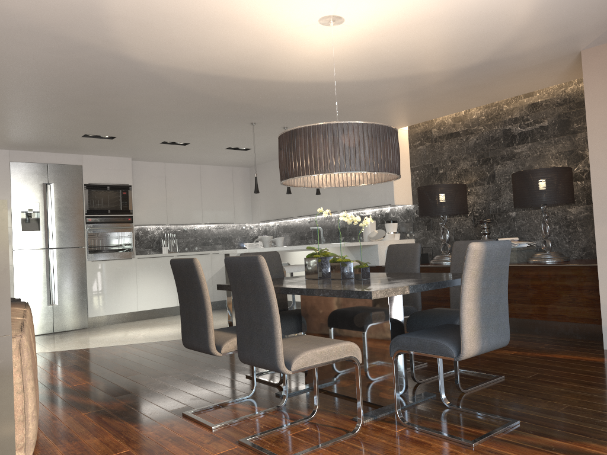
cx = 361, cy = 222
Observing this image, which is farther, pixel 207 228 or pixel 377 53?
pixel 207 228

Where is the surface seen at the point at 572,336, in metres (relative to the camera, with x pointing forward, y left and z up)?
(4.80, -1.95, -1.05)

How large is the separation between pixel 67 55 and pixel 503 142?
4.43m

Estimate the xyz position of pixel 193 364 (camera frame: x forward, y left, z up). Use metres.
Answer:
(4.66, 1.50, -1.27)

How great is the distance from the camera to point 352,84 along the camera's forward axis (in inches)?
195

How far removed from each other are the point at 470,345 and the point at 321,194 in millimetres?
5756

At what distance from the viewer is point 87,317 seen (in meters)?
7.45

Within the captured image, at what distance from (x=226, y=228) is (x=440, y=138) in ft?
15.4

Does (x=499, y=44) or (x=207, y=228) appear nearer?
(x=499, y=44)

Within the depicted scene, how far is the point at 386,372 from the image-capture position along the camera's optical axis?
10.1 ft

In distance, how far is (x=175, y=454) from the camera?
8.50ft

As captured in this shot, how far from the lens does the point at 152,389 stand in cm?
386

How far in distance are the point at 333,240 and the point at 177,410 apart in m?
5.20

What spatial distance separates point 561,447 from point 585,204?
3.49 meters

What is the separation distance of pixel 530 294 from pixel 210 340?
3.28 metres

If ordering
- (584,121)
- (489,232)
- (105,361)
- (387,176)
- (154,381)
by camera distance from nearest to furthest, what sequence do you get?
(387,176) → (154,381) → (105,361) → (584,121) → (489,232)

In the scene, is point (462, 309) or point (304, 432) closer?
point (462, 309)

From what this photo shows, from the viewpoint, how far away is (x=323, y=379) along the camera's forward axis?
139 inches

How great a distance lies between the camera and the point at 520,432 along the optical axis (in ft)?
8.57

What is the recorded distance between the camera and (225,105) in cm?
541

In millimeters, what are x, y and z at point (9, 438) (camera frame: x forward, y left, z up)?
(2200, 1482, -913)

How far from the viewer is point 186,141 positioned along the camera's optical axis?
705cm

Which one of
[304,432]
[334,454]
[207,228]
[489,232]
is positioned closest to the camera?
[334,454]
